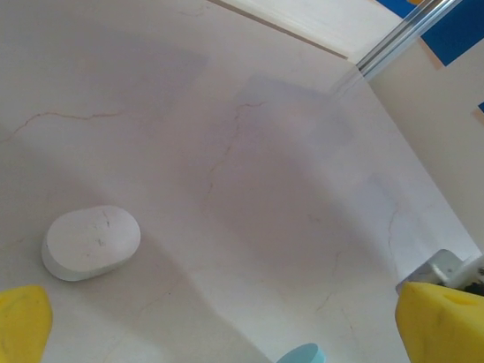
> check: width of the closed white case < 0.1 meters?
yep
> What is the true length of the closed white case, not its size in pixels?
0.060 meters
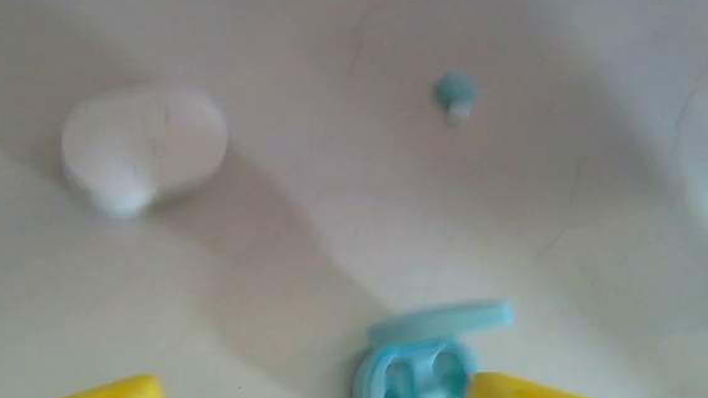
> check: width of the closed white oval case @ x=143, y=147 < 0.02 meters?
nope
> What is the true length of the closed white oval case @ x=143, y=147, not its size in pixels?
0.059 meters
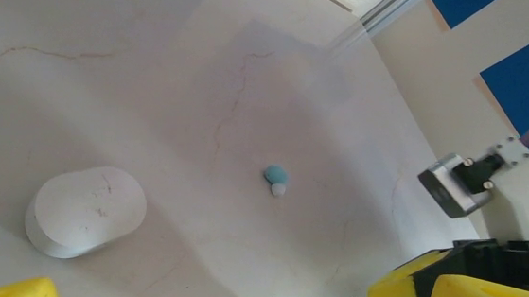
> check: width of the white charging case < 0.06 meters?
yep
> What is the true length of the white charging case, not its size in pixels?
0.060 meters
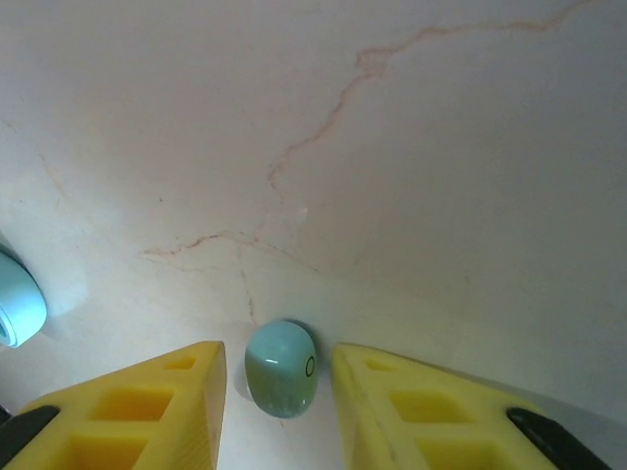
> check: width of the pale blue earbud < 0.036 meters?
yep
